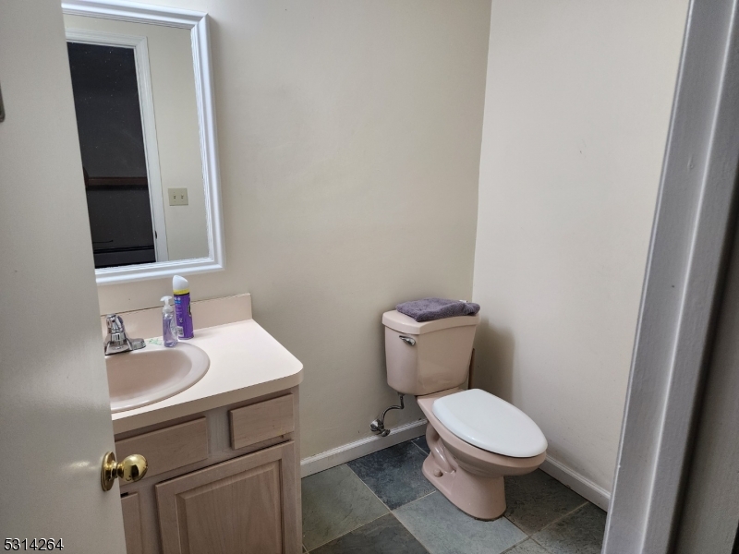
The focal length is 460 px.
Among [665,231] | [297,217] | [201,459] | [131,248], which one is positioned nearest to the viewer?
[665,231]

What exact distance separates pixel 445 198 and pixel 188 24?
1.21 meters

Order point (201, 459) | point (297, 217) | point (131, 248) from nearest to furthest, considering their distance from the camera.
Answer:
point (201, 459)
point (131, 248)
point (297, 217)

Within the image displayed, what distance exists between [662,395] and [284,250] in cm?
150

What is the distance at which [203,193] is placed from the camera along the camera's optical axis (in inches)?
62.0

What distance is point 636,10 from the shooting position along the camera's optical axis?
1519 millimetres

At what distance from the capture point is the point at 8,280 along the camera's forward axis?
43cm

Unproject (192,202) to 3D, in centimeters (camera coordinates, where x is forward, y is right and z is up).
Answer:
(157, -60, 25)

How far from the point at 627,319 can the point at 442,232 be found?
33.0 inches

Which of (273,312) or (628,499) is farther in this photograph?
(273,312)

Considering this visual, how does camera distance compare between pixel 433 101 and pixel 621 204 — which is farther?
pixel 433 101

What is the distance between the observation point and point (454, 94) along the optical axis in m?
2.01

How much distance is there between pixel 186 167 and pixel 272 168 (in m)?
0.29

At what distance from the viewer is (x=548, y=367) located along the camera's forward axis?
6.49 ft

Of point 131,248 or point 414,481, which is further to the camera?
point 414,481

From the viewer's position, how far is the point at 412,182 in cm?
198

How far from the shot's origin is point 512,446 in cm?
159

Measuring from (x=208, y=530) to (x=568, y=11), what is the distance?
6.86ft

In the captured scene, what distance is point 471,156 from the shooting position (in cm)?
213

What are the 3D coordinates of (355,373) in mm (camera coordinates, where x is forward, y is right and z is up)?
(2049, -64, -431)

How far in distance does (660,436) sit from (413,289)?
1.74m

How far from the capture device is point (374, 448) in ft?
7.13

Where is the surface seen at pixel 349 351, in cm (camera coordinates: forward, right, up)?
(201, -9, -33)
